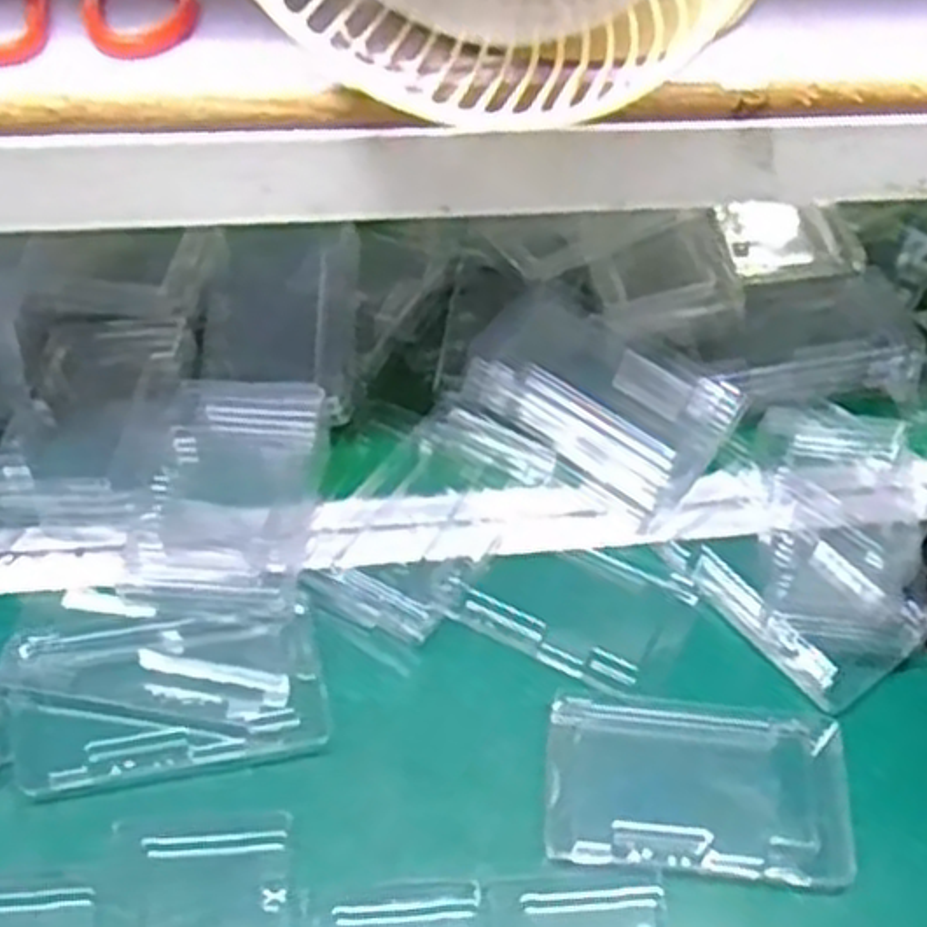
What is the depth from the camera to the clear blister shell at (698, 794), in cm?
51.2
